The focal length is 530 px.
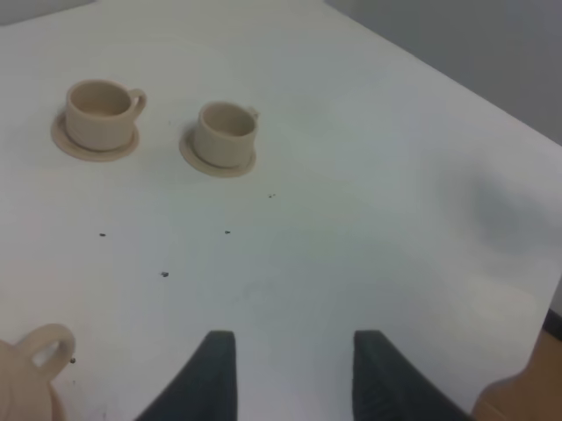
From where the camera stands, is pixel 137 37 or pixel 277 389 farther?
pixel 137 37

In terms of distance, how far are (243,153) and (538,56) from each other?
486 millimetres

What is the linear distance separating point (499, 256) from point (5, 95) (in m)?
0.49

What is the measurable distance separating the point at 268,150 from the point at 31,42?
0.27 m

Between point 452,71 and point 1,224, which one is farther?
point 452,71

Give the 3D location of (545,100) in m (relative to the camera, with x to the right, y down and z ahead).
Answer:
(0.370, -0.162, 0.766)

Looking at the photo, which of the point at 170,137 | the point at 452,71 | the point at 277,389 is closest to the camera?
the point at 277,389

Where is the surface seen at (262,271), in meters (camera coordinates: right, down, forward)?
(-0.019, 0.047, 0.436)

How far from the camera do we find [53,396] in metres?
0.32

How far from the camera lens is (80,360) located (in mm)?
346

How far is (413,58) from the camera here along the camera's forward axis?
78.8cm

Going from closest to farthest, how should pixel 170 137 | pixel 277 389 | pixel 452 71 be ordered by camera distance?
pixel 277 389 → pixel 170 137 → pixel 452 71

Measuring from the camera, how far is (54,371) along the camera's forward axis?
0.33m

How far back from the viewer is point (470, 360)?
1.441 feet

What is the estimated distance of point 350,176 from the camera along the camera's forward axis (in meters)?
0.56

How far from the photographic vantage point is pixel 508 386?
436 millimetres

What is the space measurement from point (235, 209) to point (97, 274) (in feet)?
0.44

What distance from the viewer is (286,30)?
734mm

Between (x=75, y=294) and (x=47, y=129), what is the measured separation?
0.18 metres

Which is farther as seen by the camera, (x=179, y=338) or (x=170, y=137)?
(x=170, y=137)

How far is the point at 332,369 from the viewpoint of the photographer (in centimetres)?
39.5

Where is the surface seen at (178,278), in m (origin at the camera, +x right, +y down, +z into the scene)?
(-0.082, 0.050, 0.409)

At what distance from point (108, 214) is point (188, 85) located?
8.15 inches
